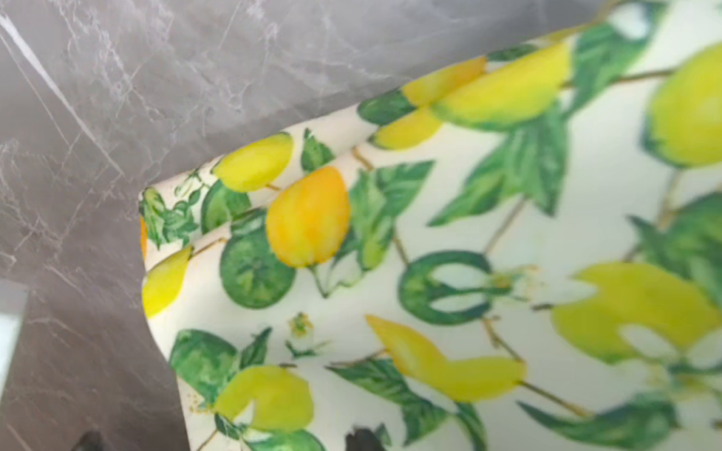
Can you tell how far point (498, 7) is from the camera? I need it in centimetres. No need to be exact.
16

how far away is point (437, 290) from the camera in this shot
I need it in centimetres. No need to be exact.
11

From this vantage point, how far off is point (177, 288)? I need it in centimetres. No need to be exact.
12

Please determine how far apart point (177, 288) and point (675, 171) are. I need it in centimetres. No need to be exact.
10

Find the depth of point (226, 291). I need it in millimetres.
115

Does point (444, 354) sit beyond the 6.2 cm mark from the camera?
yes

